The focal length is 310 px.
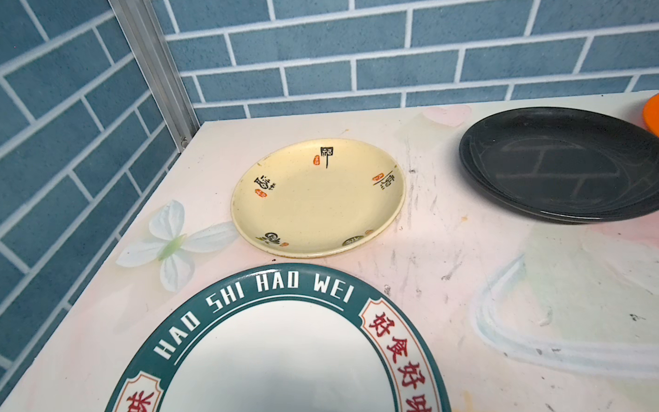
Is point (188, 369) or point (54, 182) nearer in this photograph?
point (188, 369)

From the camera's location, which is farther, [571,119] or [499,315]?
[571,119]

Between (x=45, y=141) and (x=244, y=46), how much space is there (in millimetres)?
240

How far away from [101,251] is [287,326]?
27.9 centimetres

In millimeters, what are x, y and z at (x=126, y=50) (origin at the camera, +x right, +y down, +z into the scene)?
(-255, -178, 406)

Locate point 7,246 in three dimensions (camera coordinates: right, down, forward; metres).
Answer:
(-0.282, 0.032, 0.256)

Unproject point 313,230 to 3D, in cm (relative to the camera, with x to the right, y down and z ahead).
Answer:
(-1.5, 2.2, 26.7)

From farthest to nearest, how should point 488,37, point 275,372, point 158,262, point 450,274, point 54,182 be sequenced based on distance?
point 488,37 > point 54,182 > point 158,262 > point 450,274 > point 275,372

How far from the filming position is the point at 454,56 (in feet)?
1.304

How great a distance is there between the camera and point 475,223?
0.256 m

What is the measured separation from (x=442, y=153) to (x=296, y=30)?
0.726 feet

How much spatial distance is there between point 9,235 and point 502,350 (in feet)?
1.296

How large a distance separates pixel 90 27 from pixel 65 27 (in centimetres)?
3.2

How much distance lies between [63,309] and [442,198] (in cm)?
37.8

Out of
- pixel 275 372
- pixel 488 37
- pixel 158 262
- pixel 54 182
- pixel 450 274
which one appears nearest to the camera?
pixel 275 372

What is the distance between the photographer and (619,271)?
0.701ft

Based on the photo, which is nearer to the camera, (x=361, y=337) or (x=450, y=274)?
(x=361, y=337)

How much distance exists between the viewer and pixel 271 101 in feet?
1.492

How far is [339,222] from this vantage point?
0.892 ft

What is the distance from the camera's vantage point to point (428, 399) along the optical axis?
15.1cm

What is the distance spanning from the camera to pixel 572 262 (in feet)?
0.728

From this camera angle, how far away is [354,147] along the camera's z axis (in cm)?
32.7

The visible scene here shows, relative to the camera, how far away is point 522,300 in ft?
0.666
